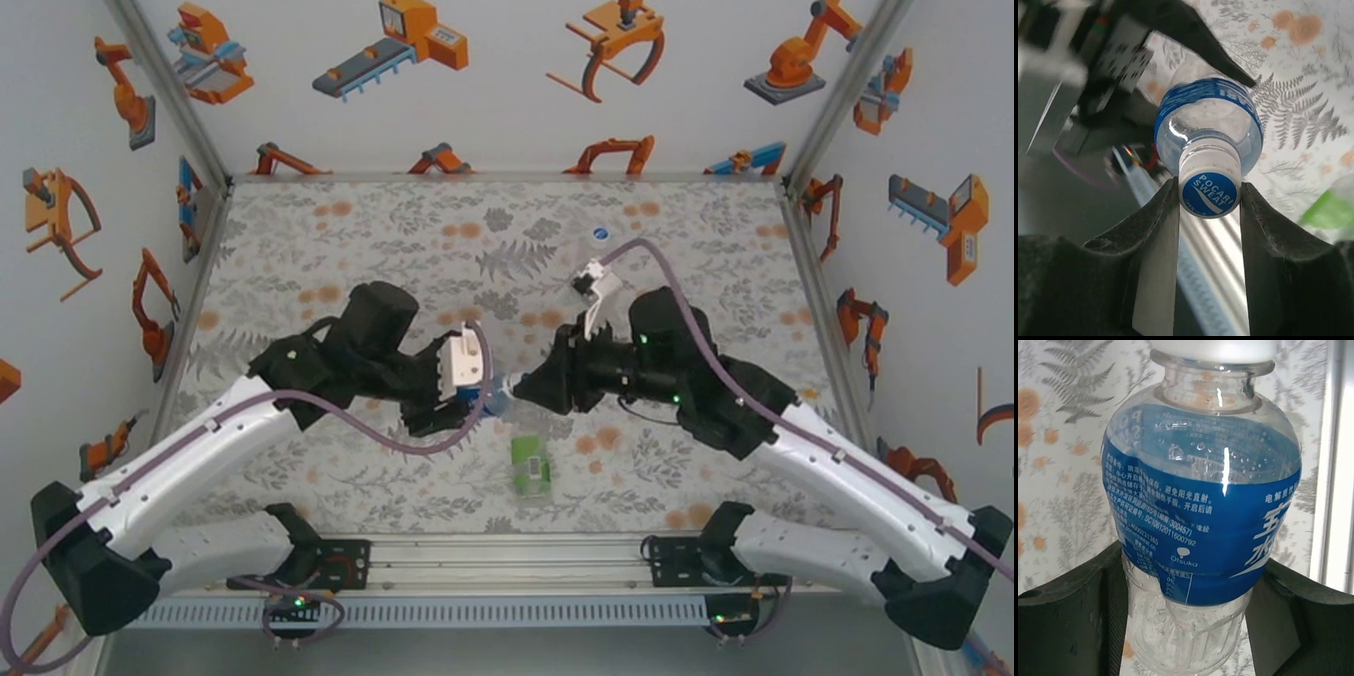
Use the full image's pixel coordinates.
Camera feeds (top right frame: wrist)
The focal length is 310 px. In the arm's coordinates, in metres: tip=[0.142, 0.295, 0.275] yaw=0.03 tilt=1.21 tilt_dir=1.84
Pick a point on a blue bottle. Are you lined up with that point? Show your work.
Blue bottle: at (1210, 120)
Where the gripper would land, going straight down: (1318, 212)
Gap right in the image ≈ -0.006 m
Gap up in the image ≈ 0.037 m
Image right, in the arm's axes = (cos(yaw), sin(yaw)) = (cos(0.03), sin(0.03)) = (1.000, 0.030)
Image up, in the arm's axes = (-sin(yaw), cos(yaw)) = (-0.030, 1.000)
Move = gap right × image right + gap up × image up = -0.006 × (1.000, 0.030) + 0.037 × (-0.030, 1.000) = (-0.007, 0.037) m
Target = tip + move = (0.142, 0.295) + (-0.007, 0.037) = (0.135, 0.332) m
Length of the move = √((-0.007)² + 0.037²) = 0.038 m
Lined up (within 0.02 m)? 0.038 ≥ 0.02, so no
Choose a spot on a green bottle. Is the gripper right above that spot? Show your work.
Green bottle: at (1339, 207)
Where the gripper would land, going straight down: (1318, 212)
Gap right in the image ≈ 0.022 m
Gap up in the image ≈ 0.004 m
Image right, in the arm's axes = (cos(yaw), sin(yaw)) = (cos(0.03), sin(0.03)) = (1.000, 0.030)
Image up, in the arm's axes = (-sin(yaw), cos(yaw)) = (-0.030, 1.000)
Move = gap right × image right + gap up × image up = 0.022 × (1.000, 0.030) + 0.004 × (-0.030, 1.000) = (0.022, 0.005) m
Target = tip + move = (0.142, 0.295) + (0.022, 0.005) = (0.164, 0.300) m
Length of the move = √(0.022² + 0.005²) = 0.023 m
Lined up (within 0.02 m)? 0.023 ≥ 0.02, so no
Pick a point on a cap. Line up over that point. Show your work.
Cap: at (1210, 187)
Where the gripper would land, going straight down: (1318, 212)
Gap right in the image ≈ 0.009 m (as if seen from straight overhead; perspective puts the point's pixel left of the landing spot)
Gap up in the image ≈ -0.003 m
Image right, in the arm's axes = (cos(yaw), sin(yaw)) = (cos(0.03), sin(0.03)) = (1.000, 0.030)
Image up, in the arm's axes = (-sin(yaw), cos(yaw)) = (-0.030, 1.000)
Move = gap right × image right + gap up × image up = 0.009 × (1.000, 0.030) + (-0.003) × (-0.030, 1.000) = (0.009, -0.003) m
Target = tip + move = (0.142, 0.295) + (0.009, -0.003) = (0.151, 0.292) m
Length of the move = √(0.009² + (-0.003)²) = 0.009 m
Lined up already (within 0.02 m)? 0.009 < 0.02, so yes
